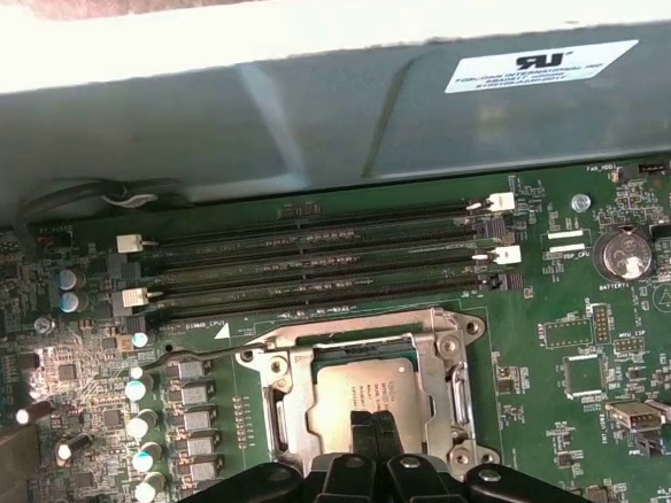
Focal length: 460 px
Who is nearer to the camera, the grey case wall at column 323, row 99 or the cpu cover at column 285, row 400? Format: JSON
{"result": "grey case wall"}
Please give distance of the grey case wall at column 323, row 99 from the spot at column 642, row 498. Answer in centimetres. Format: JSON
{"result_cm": 21.3}
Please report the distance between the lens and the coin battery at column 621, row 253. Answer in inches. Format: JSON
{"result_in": 7.2}
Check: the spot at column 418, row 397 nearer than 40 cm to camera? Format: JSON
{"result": true}
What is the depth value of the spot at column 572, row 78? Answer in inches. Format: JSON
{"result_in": 3.5}
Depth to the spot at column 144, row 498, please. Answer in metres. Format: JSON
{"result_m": 0.179}
